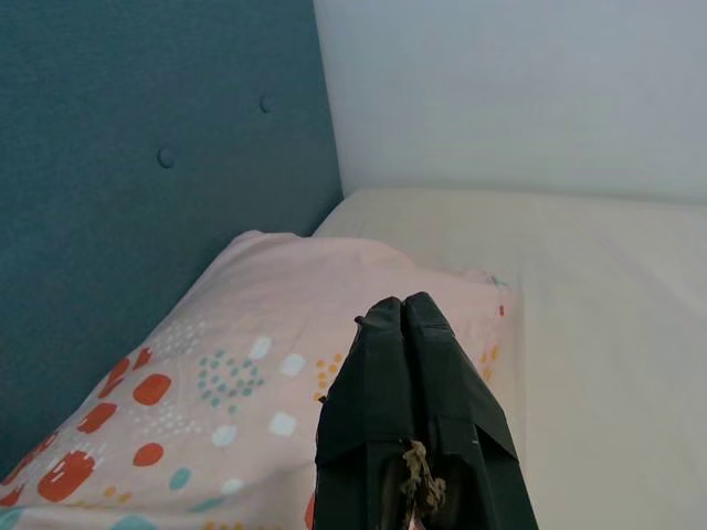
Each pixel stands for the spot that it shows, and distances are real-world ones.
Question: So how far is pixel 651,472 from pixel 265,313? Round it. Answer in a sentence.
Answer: The estimated distance from pixel 265,313 to pixel 651,472 is 37 centimetres.

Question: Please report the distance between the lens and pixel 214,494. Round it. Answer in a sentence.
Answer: The camera is separated from pixel 214,494 by 28 centimetres.

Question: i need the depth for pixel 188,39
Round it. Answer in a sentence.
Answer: Along the camera's viewing axis, pixel 188,39 is 50 centimetres out.

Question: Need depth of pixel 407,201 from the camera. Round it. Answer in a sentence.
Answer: Pixel 407,201 sits 84 centimetres from the camera.

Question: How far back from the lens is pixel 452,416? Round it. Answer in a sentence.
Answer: Seen from the camera, pixel 452,416 lies at a depth of 7 centimetres.

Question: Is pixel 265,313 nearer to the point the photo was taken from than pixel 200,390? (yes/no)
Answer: No

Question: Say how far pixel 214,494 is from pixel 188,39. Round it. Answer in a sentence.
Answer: The straight-line distance between pixel 214,494 and pixel 188,39 is 46 centimetres.

